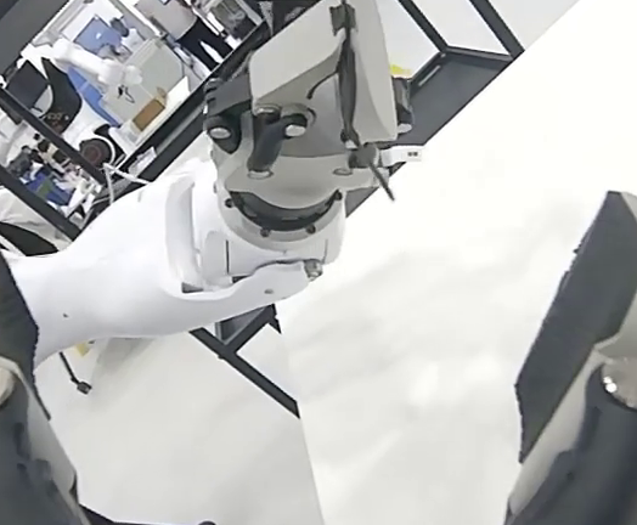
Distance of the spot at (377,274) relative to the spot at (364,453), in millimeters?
around 163 millimeters
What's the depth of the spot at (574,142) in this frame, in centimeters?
around 44.4 centimeters
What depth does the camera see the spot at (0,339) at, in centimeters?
around 9.3 centimeters
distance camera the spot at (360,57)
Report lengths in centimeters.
around 17.6 centimeters
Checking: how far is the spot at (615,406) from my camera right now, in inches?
around 3.0 inches
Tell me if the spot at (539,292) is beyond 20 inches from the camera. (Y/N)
N
